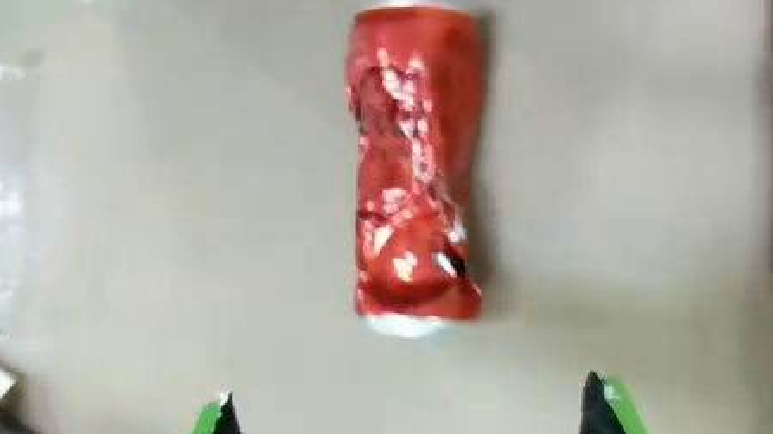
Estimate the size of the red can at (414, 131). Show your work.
Physical size ≈ 12.7 cm
Edges: (414, 0), (414, 336)
Size in the image = 336 - 0 = 336 px
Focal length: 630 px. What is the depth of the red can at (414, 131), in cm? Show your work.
Distance from the camera = focal length * physical size / size in the image = 630 * 12.7 / 336 = 23.8 cm
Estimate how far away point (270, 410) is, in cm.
33.8
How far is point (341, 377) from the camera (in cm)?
31.1
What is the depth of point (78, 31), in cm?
39.5
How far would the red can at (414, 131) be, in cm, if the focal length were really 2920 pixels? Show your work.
Distance from the camera = focal length * physical size / size in the image = 2920 * 12.7 / 336 = 110.4 cm
